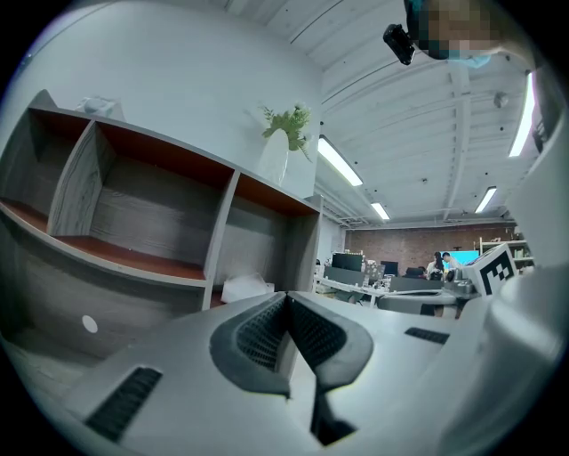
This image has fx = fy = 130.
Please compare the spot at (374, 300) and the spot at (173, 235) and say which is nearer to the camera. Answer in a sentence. Weighing the spot at (374, 300) against the spot at (173, 235) for camera distance, the nearer is the spot at (173, 235).
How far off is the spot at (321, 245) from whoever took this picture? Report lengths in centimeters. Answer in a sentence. Relative to the camera, the spot at (321, 245) sits at a depth of 419.8 centimeters.
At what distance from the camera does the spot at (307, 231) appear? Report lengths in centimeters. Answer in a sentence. From the lens, the spot at (307, 231) is about 39.4 centimeters away.
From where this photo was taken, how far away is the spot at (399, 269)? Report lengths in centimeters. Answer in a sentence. From the look of it, the spot at (399, 269) is 338.1 centimeters from the camera.
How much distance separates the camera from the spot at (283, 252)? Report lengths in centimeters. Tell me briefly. The spot at (283, 252) sits 44.2 centimeters from the camera.
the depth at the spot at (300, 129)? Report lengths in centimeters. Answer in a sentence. In this image, the depth of the spot at (300, 129) is roughly 35.8 centimeters.
